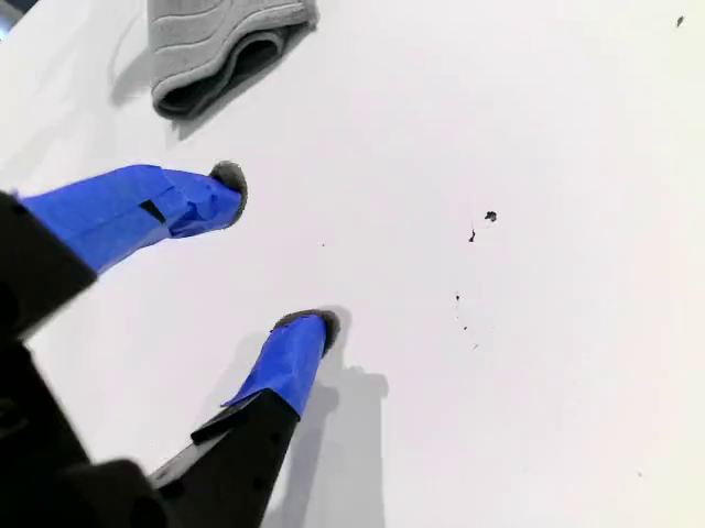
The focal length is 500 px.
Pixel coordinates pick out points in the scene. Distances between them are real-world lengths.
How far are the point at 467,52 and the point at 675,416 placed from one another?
13.5 cm

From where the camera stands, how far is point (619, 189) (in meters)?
0.141

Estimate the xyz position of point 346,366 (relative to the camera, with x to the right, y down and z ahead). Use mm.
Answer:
(-3, 34, 165)

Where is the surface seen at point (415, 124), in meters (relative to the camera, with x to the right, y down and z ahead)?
(0.022, -0.051, 0.184)

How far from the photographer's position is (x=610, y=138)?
147mm

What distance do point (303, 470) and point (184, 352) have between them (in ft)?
0.244

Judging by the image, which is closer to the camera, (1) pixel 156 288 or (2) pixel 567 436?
(2) pixel 567 436

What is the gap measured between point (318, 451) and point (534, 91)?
0.137 metres

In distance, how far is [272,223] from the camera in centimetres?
20.4

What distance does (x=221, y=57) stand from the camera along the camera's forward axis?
237 millimetres

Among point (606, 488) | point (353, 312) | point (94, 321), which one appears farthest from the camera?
point (94, 321)

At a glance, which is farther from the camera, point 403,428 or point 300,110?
point 300,110

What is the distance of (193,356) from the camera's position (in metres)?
0.201

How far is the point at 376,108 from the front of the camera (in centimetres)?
19.7

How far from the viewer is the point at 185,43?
246 mm

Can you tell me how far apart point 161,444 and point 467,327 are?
12.9 cm

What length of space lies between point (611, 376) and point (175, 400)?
15.6 cm

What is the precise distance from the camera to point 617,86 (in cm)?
15.1

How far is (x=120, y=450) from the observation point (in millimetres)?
205

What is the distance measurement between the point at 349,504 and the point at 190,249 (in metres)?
0.129

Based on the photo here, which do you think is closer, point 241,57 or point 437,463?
point 437,463

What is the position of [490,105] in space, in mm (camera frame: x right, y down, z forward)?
(46, -54, 170)

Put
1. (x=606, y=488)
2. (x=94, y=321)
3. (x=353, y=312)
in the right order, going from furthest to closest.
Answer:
1. (x=94, y=321)
2. (x=353, y=312)
3. (x=606, y=488)
